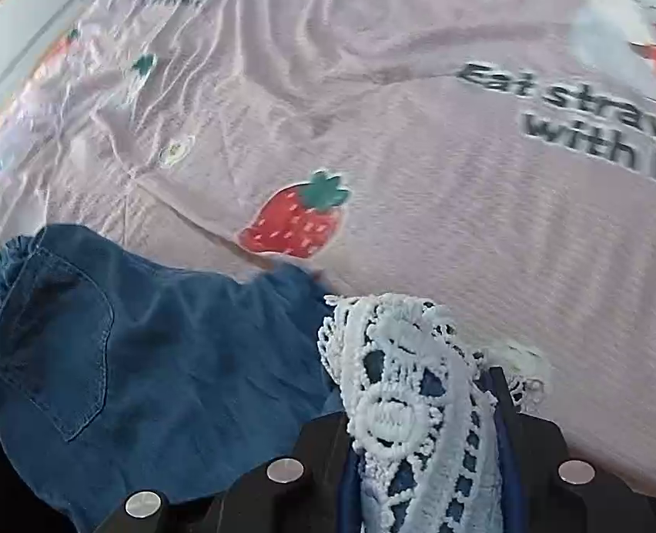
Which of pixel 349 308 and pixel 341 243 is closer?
pixel 349 308

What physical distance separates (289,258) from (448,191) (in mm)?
96

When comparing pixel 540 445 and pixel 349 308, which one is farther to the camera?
pixel 349 308

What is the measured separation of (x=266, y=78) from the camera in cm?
35.5

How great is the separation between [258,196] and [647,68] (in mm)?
265

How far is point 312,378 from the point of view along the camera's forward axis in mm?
217

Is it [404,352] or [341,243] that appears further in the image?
[341,243]

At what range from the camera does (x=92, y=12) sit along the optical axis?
595mm

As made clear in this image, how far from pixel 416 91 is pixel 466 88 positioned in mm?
33

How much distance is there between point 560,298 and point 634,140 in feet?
0.35

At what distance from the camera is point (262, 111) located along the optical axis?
0.34 m

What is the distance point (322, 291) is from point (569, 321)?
120 mm

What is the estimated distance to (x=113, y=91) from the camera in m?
0.45

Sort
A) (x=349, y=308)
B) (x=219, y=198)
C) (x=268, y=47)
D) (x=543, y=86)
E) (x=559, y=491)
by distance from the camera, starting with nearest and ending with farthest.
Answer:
(x=559, y=491), (x=349, y=308), (x=543, y=86), (x=219, y=198), (x=268, y=47)

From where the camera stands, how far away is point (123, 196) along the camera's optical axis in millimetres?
361

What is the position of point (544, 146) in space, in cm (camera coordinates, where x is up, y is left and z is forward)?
(6.7, -11.7, 23.5)

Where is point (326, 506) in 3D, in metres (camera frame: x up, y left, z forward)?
(-0.041, 0.002, 0.074)

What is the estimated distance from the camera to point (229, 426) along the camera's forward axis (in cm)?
22.4

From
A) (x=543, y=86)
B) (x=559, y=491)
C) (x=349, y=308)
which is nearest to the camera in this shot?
(x=559, y=491)

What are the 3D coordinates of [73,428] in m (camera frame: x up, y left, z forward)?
(-0.102, 0.172, 0.264)

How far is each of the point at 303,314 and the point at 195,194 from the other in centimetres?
15.0

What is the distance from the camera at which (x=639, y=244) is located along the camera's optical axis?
0.19 m

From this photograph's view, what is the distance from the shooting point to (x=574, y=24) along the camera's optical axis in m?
0.26
